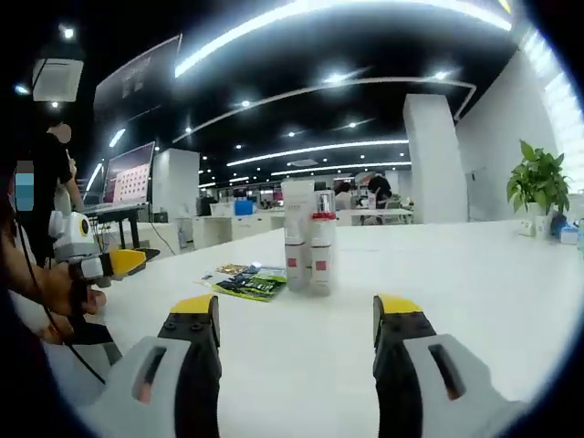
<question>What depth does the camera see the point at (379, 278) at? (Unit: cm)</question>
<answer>It's 33.7 cm away.</answer>
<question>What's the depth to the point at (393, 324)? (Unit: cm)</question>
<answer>Roughly 7.4 cm.</answer>
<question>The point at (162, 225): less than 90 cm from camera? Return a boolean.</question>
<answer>False</answer>
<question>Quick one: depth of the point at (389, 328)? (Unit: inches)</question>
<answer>2.8 in or so.</answer>
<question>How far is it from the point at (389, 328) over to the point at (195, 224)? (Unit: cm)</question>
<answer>I get 389.4 cm.</answer>
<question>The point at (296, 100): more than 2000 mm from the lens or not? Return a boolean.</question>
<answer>True</answer>
